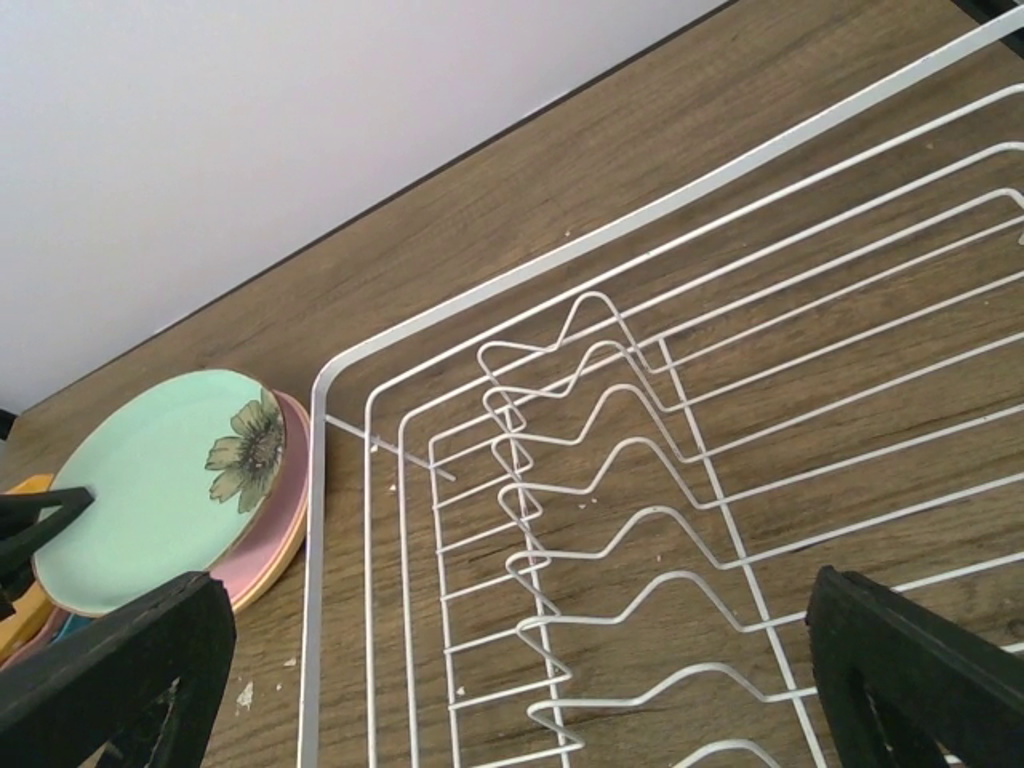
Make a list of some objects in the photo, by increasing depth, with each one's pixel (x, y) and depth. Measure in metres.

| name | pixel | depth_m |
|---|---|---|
| white wire dish rack | [604, 492] | 0.374 |
| pink plate | [264, 552] | 0.460 |

